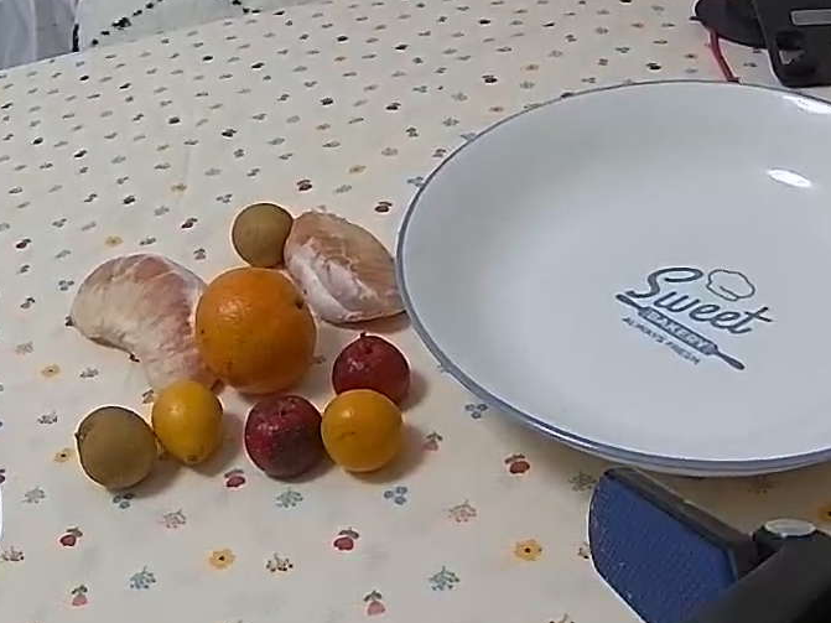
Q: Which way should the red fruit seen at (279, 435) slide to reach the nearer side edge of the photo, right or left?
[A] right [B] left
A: B
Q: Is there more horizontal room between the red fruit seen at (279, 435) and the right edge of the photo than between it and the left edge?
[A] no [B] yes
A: B
